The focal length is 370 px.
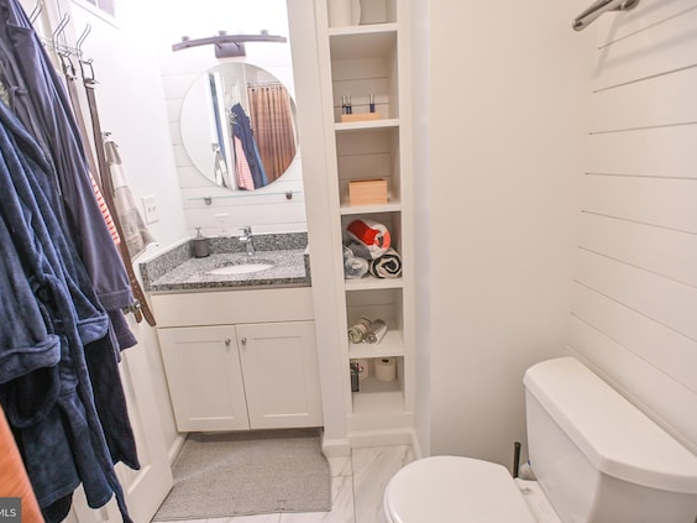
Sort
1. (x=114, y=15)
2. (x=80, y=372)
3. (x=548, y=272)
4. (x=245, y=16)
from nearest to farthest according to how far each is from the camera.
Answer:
1. (x=80, y=372)
2. (x=548, y=272)
3. (x=114, y=15)
4. (x=245, y=16)

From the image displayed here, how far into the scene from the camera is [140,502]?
1.41 meters

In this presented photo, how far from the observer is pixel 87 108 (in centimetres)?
122

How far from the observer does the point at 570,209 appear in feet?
4.04

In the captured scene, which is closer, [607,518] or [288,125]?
[607,518]

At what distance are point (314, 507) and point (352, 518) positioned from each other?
17cm

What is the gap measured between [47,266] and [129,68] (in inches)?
49.5

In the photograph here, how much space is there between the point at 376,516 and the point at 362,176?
58.2 inches

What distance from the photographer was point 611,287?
1.11 meters

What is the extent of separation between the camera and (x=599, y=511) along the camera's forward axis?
0.90 metres

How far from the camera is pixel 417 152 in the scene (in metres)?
1.38

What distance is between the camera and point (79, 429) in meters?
0.83

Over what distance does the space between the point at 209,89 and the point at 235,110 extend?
169mm

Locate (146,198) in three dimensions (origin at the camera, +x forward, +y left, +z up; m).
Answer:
(1.67, 0.94, 0.29)

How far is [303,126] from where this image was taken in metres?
1.41

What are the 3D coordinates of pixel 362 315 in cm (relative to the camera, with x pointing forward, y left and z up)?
(197, -7, -29)

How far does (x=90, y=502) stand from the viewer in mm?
875

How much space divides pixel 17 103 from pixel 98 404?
793mm

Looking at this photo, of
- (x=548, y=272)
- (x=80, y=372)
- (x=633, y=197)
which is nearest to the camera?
(x=80, y=372)

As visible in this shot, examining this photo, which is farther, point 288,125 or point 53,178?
point 288,125

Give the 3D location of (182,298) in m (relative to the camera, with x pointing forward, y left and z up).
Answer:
(1.68, 0.77, -0.17)

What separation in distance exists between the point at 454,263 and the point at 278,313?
0.85 meters
